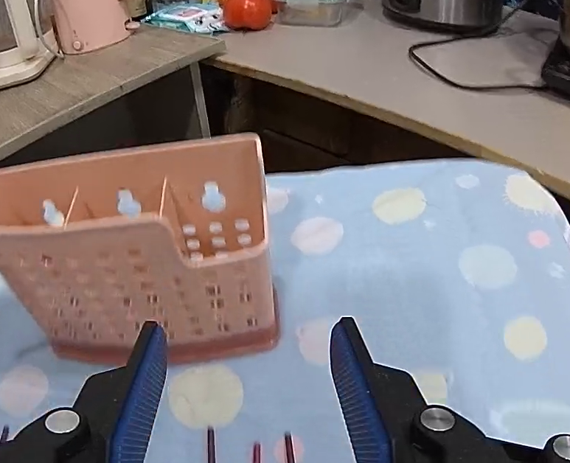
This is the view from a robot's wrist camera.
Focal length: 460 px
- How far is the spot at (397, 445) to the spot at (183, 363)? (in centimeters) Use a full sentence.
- The real-world distance between the spot at (397, 445) and the spot at (183, 363) is approximately 27.2 cm.
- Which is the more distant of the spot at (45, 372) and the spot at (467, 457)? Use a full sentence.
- From the camera's viewpoint, the farther of the spot at (45, 372) and the spot at (467, 457) is the spot at (45, 372).
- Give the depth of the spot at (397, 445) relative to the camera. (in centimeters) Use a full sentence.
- The distance from the camera to the spot at (397, 445) is 7.4 cm.
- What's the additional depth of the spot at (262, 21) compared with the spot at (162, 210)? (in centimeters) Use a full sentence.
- In this image, the spot at (262, 21) is behind the spot at (162, 210) by roughly 50.3 cm.
